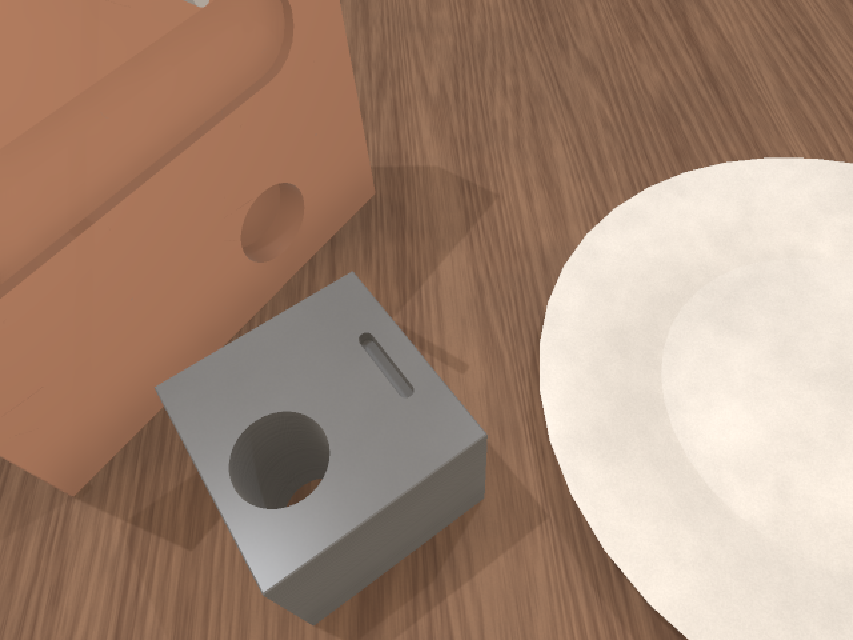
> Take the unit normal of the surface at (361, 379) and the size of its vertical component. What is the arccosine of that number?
0 deg
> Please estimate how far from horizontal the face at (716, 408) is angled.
0 deg
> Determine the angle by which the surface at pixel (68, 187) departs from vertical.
0 deg
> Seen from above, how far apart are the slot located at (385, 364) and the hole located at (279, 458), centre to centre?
4.7 cm
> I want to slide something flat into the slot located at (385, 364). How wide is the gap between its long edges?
0.6 cm
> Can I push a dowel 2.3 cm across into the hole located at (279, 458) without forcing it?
yep
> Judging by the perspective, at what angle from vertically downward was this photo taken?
33 deg
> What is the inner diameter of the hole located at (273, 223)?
4.1 cm
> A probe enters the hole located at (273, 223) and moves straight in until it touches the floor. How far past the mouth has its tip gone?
1.6 cm
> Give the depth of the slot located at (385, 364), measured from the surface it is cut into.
0.5 cm
